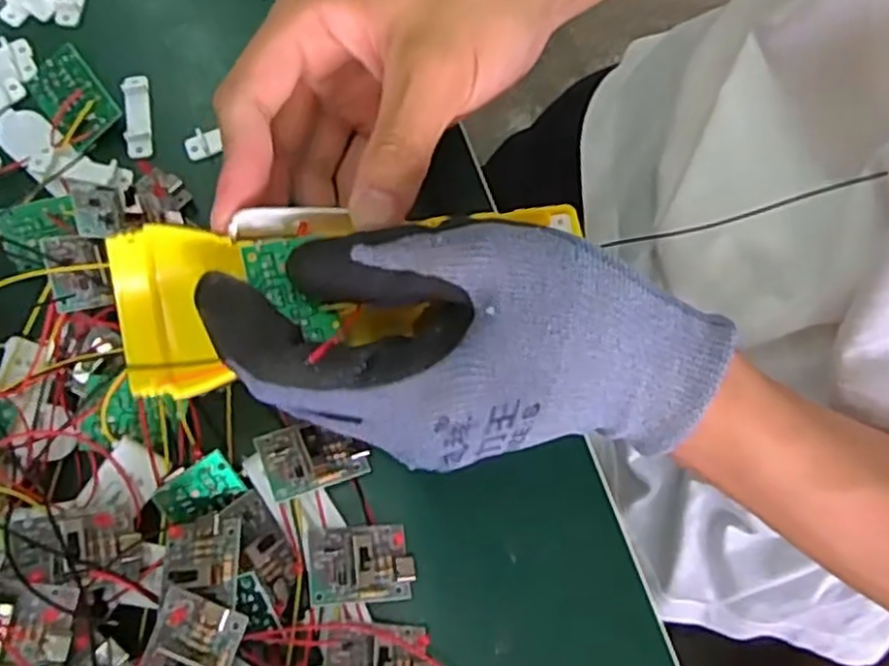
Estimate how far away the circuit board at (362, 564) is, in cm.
25.7
